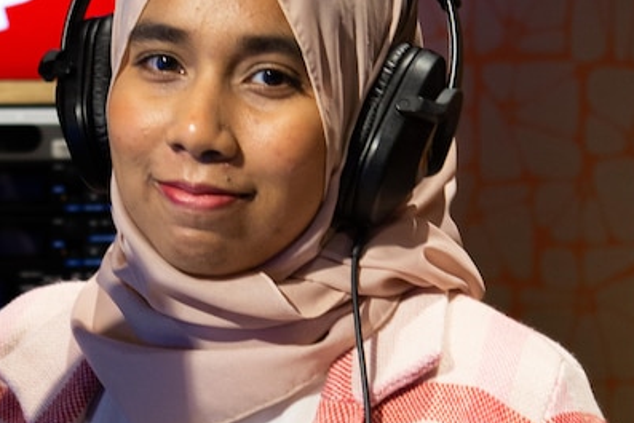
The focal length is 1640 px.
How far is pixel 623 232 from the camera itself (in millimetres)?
2578

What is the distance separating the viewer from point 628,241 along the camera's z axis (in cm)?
258

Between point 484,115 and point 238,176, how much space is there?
1434mm

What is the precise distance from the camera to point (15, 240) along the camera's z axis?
1996 millimetres

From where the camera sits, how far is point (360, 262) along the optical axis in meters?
1.25

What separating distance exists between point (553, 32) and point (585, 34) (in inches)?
1.9

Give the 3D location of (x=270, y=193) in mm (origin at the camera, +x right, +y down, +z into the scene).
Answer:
(-34, -13, 1209)

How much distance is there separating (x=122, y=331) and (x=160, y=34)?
0.80 feet

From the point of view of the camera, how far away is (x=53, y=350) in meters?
1.36

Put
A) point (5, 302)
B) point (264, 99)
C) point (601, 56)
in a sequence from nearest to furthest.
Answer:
point (264, 99) → point (5, 302) → point (601, 56)

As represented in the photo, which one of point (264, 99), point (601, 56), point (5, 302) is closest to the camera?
point (264, 99)

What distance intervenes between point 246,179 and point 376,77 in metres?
0.14

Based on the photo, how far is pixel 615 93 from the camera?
2.56 meters

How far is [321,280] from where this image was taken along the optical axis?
1.25 metres

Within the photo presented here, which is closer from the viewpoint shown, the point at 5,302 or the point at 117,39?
the point at 117,39

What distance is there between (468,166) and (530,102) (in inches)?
5.4

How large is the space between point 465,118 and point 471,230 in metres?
0.18

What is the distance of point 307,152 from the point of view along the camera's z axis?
121 centimetres

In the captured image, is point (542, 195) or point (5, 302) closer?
point (5, 302)

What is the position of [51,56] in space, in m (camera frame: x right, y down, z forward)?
(-0.22, -0.13, 1.36)

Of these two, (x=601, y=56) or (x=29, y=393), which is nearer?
(x=29, y=393)

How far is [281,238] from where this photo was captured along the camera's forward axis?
1233mm

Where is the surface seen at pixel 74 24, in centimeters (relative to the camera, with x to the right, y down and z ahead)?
(-20, -16, 137)
